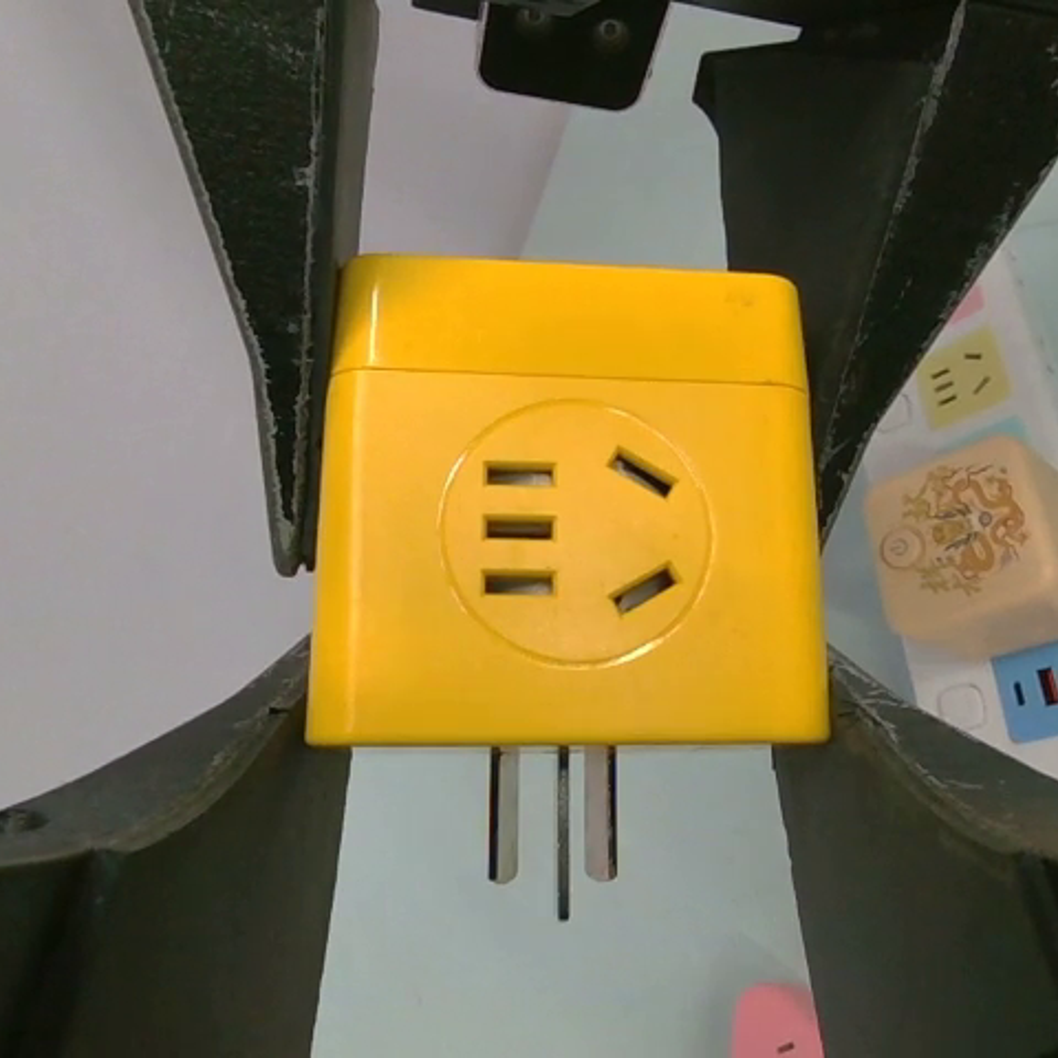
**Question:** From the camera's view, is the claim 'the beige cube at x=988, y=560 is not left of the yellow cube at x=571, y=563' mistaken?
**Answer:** No.

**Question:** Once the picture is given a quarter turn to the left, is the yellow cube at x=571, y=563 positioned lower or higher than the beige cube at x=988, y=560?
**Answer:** Lower.

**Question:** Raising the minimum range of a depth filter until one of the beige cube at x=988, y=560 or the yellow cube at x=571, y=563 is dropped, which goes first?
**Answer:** The yellow cube.

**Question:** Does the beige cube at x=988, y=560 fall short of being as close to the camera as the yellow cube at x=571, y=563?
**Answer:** Yes.

